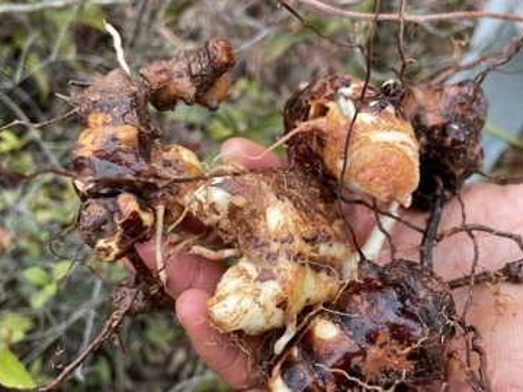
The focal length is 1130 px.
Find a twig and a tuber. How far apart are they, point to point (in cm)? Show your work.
Twig: at (432, 224), depth ≈ 36.7 cm
Tuber: at (353, 137), depth ≈ 34.8 cm
Difference across the image ≈ 3.9 cm
Depth difference = 36.7 − 34.8 = 1.9 cm
Total distance = √(difference across the image² + depth difference²) = √(3.9² + 1.9²) = 4.3 cm
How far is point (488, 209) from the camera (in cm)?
39.9
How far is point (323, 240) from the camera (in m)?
0.35
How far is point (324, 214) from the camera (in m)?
0.36
